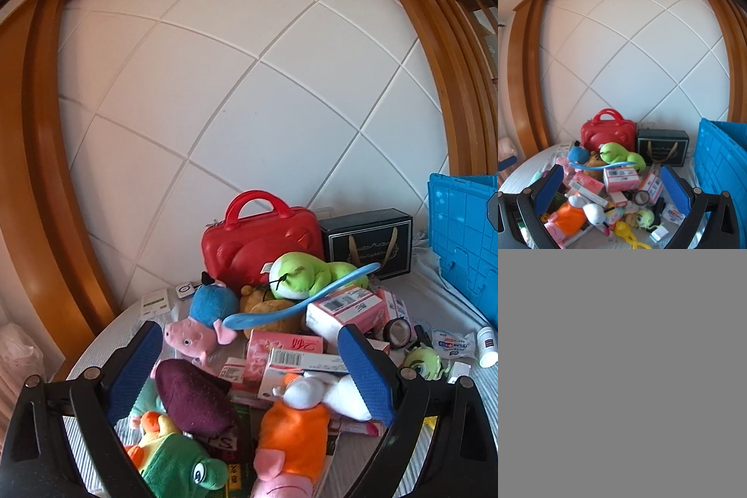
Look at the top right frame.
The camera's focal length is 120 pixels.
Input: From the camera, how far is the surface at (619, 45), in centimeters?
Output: It's about 64.9 centimeters away.
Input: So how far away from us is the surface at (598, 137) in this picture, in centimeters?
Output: 57.1 centimeters or so.
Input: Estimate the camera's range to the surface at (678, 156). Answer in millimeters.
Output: 559 millimeters or so.
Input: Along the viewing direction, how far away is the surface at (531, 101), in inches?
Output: It's roughly 29.2 inches from the lens.
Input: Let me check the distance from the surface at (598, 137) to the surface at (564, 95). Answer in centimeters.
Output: Roughly 50.1 centimeters in a straight line.
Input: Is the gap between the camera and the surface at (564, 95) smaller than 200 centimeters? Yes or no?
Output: yes
